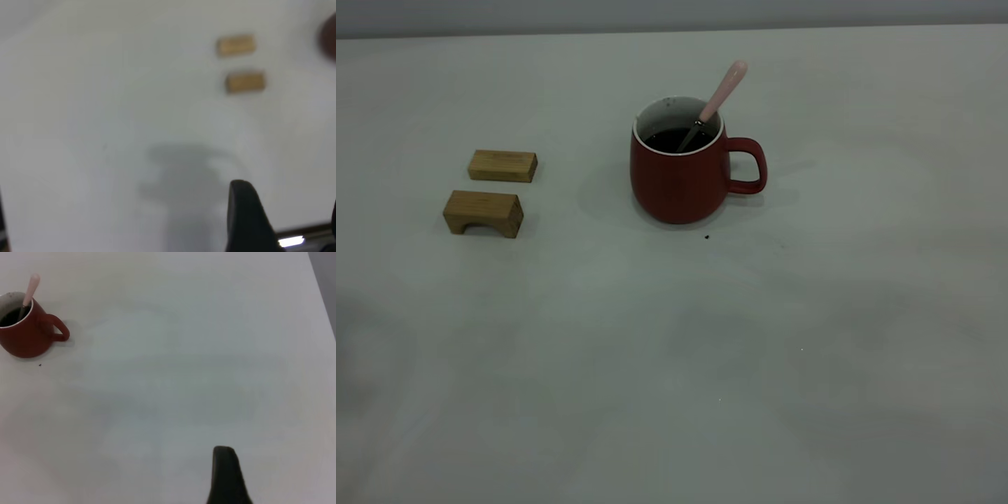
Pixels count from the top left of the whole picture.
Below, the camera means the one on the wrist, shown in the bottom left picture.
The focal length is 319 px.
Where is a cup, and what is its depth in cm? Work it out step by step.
Location: (23, 336)
Opposite edges: (34, 300), (34, 356)
Span in pixels = 356 − 300 = 56 px
Physical span ≈ 10.1 cm
Depth = focal length × physical span / span in pixels = 319 × 10.1 / 56 = 57.5 cm
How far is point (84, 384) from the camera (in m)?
0.546
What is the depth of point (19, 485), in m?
0.467
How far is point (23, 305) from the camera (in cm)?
53.6
